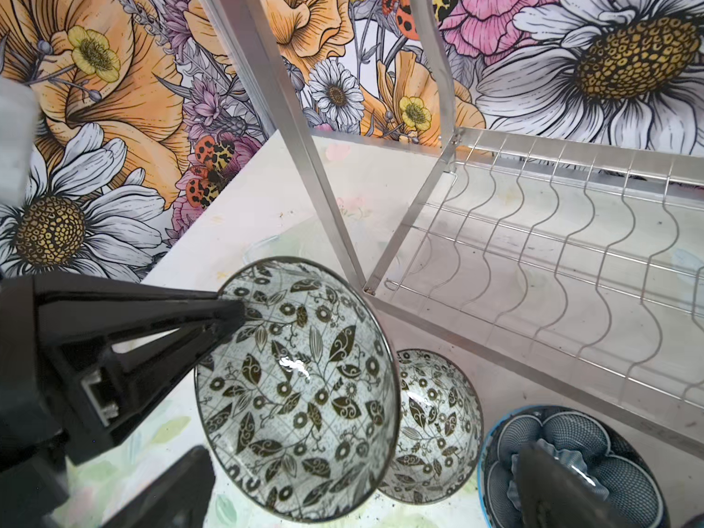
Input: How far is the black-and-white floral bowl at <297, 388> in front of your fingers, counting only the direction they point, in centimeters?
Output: 8.9 centimeters
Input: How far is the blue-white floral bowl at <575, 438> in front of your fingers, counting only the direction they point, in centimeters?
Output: 11.3 centimeters
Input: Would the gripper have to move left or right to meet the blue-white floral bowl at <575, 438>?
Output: right
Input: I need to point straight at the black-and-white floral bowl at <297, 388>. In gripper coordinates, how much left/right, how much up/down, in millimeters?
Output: left by 41 millimeters and down by 58 millimeters
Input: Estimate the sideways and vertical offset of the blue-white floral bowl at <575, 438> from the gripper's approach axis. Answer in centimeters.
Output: right by 17.8 centimeters and down by 13.5 centimeters
